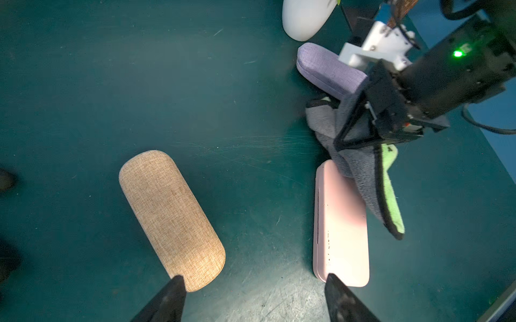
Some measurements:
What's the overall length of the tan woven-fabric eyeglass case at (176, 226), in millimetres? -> It's about 157 mm long.
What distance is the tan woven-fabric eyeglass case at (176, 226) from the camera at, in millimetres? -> 196 mm or so.
